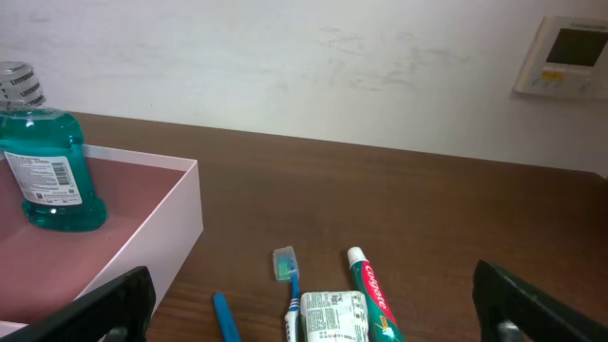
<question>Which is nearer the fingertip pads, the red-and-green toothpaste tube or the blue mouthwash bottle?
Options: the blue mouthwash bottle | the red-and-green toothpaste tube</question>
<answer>the red-and-green toothpaste tube</answer>
